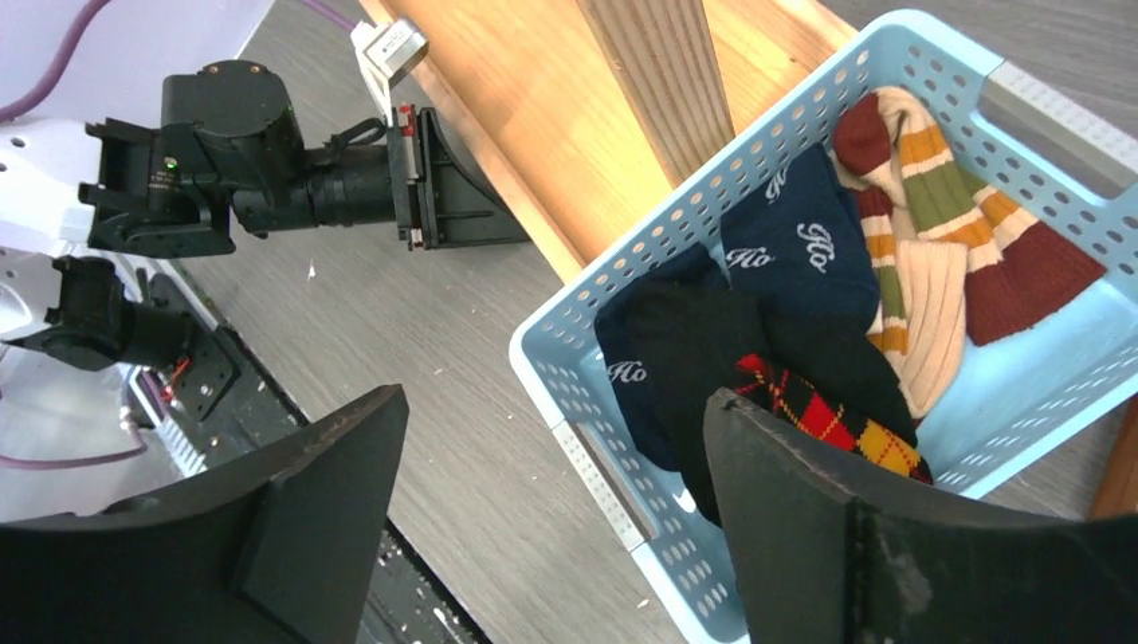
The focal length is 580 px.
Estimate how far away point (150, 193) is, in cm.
36.0
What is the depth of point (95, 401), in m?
0.662
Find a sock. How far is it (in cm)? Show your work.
Location: (796, 254)
Edges: (727, 269), (860, 231)
Apparent size = sqrt((860 - 727)^2 + (269 - 231)^2) = 138 px
Real size: about 7.8 cm
Depth = focal length * real size / apparent size = 580 * 7.8 / 138 = 32.8 cm
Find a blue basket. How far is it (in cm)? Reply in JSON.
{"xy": [1048, 376], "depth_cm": 30.8}
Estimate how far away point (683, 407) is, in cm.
35.3
